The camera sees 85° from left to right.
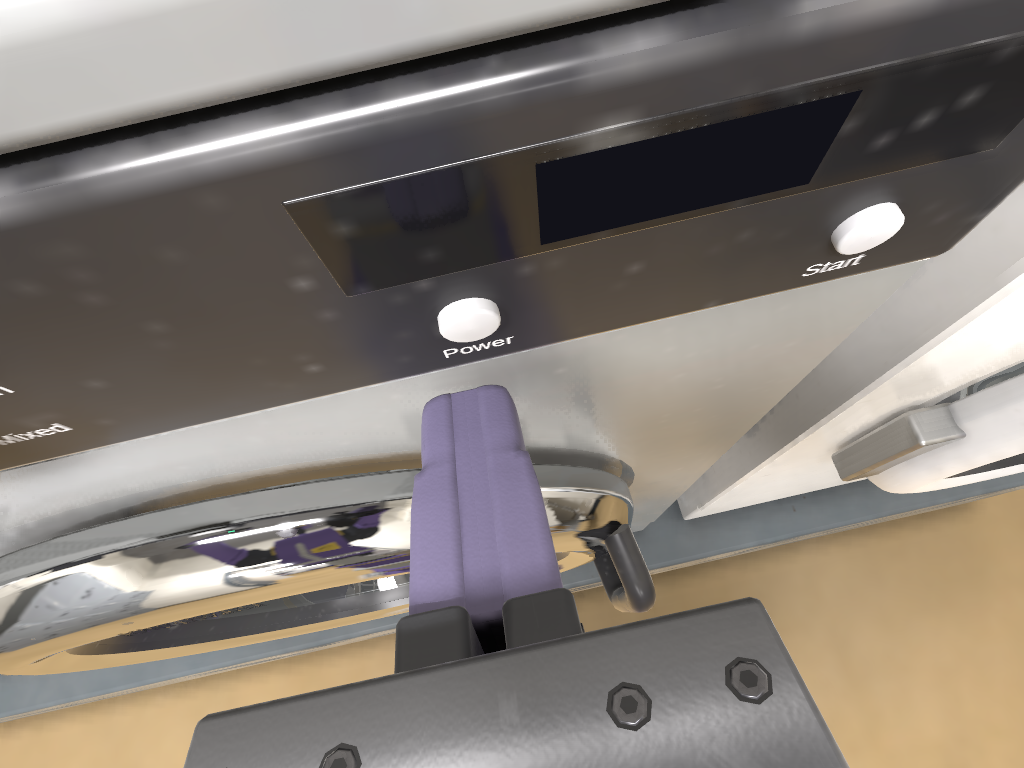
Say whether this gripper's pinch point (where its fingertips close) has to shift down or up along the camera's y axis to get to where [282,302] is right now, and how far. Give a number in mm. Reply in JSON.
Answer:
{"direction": "up", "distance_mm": 26}

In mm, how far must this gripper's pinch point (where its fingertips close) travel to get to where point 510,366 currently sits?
62

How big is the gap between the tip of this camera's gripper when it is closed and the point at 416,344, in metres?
0.034

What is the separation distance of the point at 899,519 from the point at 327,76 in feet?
4.519

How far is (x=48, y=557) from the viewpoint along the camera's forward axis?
23.2cm

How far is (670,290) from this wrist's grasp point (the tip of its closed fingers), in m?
0.068

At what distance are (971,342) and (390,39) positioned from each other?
32.0cm

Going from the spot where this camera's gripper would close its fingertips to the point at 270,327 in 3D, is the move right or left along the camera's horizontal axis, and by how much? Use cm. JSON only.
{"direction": "left", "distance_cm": 4.7}

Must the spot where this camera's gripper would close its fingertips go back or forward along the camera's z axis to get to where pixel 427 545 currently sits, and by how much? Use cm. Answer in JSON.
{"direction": "back", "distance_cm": 3.8}

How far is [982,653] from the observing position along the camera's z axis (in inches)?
41.03

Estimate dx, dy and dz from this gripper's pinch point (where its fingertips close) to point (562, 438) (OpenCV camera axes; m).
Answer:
(0.035, 0.020, 0.154)

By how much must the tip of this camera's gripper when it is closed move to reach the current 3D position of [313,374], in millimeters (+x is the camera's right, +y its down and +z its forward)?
(-46, -10, 27)

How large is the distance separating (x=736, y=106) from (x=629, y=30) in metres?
0.025

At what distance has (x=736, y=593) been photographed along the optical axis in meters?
1.116

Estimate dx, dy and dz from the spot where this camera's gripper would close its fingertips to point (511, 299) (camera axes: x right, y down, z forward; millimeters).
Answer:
(9, -29, 12)

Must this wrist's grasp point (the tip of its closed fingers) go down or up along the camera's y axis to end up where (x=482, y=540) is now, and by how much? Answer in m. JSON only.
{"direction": "down", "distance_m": 0.018}

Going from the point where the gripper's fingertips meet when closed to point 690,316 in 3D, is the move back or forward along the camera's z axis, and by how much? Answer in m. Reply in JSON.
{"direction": "forward", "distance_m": 0.053}

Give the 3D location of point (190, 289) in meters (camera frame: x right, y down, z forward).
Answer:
(-0.065, -0.019, 0.113)

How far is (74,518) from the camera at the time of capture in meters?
0.267

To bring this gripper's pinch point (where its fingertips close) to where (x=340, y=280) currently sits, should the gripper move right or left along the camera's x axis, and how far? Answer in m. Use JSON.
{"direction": "left", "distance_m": 0.027}
